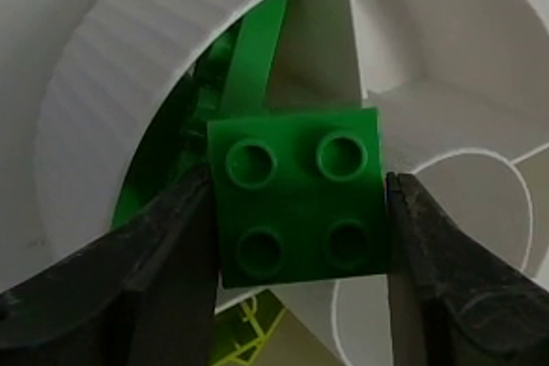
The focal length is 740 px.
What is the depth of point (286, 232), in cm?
13.1
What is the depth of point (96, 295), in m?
0.083
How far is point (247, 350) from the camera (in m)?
0.205
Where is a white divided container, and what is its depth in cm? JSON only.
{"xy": [402, 25], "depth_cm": 25.1}
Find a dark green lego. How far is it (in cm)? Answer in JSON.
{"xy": [297, 178], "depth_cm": 13.0}
